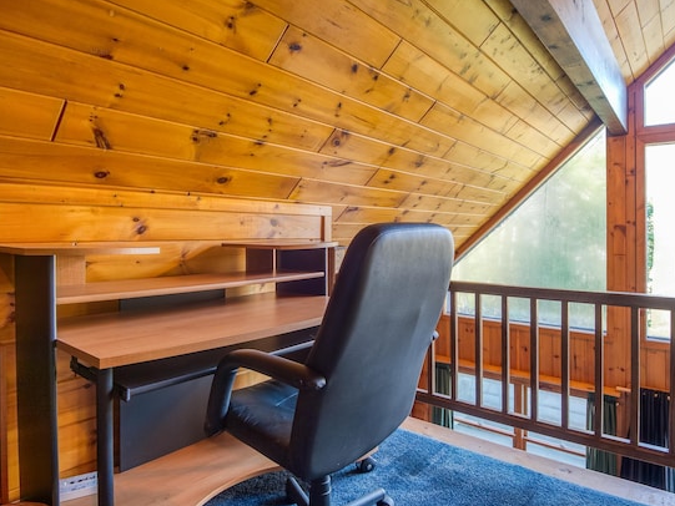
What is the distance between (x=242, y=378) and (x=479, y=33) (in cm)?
203

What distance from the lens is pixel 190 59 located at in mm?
1368

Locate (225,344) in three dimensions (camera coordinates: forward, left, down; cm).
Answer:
(133, 34, 28)

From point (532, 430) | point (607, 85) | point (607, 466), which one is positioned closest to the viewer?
point (532, 430)

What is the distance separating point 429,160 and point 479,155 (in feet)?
1.69

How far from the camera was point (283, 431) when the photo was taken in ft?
3.82

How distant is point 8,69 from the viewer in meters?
1.11

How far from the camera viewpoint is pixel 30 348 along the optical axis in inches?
51.9

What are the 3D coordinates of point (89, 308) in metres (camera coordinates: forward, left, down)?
(1.65, 0.95, 0.21)

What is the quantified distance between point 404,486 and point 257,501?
0.61m

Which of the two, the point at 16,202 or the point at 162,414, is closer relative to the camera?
the point at 16,202

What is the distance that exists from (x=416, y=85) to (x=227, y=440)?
1.89m

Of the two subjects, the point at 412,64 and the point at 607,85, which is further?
the point at 607,85

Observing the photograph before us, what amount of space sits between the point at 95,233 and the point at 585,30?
239 centimetres

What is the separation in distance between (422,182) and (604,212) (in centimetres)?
193

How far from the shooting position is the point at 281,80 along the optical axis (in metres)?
1.65

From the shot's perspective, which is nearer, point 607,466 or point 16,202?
point 16,202

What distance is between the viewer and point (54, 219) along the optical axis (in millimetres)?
1509

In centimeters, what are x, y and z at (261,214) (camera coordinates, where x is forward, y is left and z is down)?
(231, 41, -20)

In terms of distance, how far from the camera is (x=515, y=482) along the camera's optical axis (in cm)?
186

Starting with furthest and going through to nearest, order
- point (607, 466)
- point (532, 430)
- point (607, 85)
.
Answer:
point (607, 466) > point (607, 85) > point (532, 430)

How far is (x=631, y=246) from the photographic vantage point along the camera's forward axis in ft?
12.2

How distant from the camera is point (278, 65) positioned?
62.4 inches
